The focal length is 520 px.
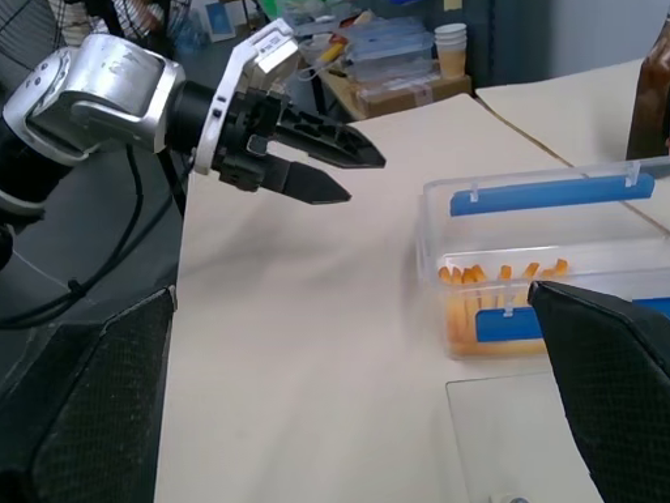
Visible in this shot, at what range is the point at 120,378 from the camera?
7.4 cm

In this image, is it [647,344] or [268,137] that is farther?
[268,137]

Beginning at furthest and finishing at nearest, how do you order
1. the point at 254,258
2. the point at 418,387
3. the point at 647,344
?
the point at 254,258 > the point at 418,387 > the point at 647,344

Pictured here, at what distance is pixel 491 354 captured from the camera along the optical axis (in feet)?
1.046

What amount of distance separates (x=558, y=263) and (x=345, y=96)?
944mm

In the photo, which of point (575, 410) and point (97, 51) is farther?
point (97, 51)

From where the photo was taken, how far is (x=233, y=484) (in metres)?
0.281

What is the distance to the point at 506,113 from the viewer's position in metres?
0.612

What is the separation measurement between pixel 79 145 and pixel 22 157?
0.135ft

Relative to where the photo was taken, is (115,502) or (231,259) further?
(231,259)

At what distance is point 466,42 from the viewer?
105.1 cm

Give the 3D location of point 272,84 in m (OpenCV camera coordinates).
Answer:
(-0.044, -0.117, 0.361)

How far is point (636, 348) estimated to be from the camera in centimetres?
7.0

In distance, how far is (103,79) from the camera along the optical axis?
1.021 ft

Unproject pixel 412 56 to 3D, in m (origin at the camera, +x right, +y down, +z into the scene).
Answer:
(0.165, -0.417, 1.106)

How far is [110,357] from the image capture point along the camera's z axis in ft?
0.233

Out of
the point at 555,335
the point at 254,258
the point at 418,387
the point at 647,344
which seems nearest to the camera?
the point at 647,344

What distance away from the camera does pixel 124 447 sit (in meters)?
0.074

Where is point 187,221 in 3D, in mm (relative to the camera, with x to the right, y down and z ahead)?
(-148, -30, 516)

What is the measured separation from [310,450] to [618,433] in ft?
0.790

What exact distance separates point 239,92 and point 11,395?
0.307m

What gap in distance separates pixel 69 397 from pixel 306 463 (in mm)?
246

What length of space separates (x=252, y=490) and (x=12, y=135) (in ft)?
0.901
